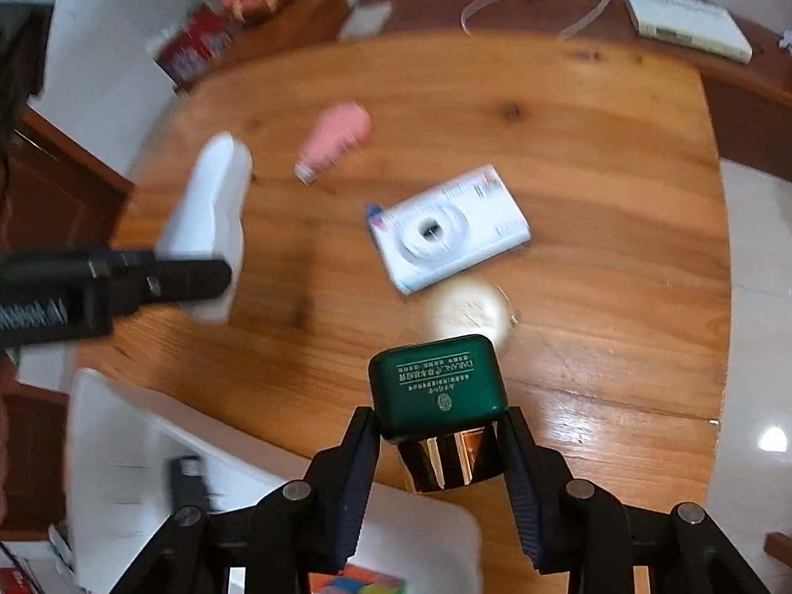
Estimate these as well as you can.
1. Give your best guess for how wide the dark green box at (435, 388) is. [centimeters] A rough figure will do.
3 centimeters.
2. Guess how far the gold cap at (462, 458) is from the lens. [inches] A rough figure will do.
4 inches.
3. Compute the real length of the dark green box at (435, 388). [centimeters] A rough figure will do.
4 centimeters.
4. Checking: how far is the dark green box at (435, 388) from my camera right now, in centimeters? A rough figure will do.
11 centimeters.
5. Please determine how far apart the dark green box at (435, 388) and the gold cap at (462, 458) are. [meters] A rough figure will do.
0.02 meters.
